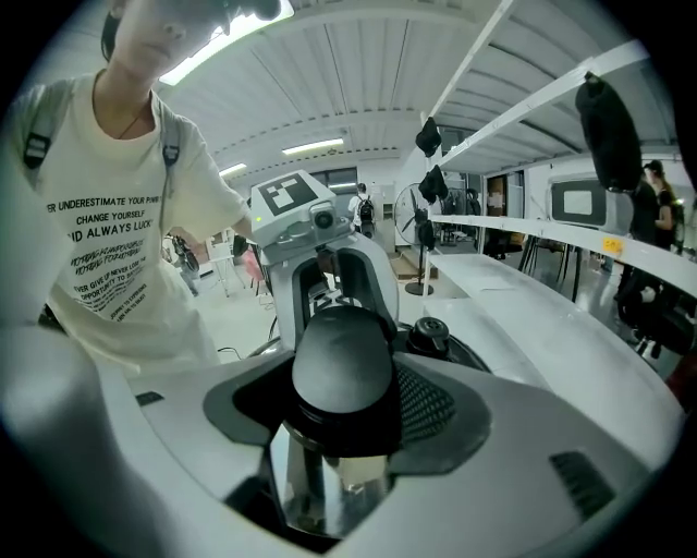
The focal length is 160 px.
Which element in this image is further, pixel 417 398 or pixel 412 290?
pixel 412 290

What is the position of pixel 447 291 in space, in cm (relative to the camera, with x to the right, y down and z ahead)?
(142.7, 24.0, 210.2)

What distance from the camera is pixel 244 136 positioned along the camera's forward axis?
88.75 inches

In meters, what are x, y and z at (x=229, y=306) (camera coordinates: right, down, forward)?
(-1.839, 0.511, 2.270)

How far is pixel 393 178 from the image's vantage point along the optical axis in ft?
13.064

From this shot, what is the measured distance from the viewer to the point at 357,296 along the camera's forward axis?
187 mm

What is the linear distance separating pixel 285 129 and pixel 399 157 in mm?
2978

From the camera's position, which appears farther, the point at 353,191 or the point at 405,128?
the point at 353,191

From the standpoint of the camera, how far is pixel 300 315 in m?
0.125

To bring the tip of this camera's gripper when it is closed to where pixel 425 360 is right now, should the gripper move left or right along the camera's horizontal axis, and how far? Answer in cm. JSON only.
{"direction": "right", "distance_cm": 4.6}

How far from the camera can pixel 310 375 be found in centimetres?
7.2

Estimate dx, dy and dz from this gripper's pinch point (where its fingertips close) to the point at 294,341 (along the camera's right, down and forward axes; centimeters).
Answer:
(-2.9, -0.5, 0.4)

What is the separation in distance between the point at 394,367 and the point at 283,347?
0.076 meters

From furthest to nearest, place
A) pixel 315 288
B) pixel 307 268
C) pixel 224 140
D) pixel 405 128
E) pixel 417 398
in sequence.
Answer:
pixel 405 128
pixel 224 140
pixel 315 288
pixel 307 268
pixel 417 398

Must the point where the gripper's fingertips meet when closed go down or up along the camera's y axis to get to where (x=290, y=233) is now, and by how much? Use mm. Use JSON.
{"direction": "up", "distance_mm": 94}

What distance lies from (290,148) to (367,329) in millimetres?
3679

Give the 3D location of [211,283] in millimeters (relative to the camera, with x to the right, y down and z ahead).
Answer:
(-3165, 223, 3276)

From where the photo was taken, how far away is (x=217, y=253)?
156.10 inches

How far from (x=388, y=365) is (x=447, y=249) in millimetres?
4405

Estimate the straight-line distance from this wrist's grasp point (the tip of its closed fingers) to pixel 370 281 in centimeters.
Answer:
6.4

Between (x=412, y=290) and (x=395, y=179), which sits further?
(x=395, y=179)

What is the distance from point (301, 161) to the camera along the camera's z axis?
4.155 meters

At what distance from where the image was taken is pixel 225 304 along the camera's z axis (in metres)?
2.339

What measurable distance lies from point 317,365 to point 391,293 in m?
0.079

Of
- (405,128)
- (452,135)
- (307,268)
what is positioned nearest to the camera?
(307,268)

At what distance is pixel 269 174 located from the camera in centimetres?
423.2

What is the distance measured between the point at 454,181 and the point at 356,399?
5748mm
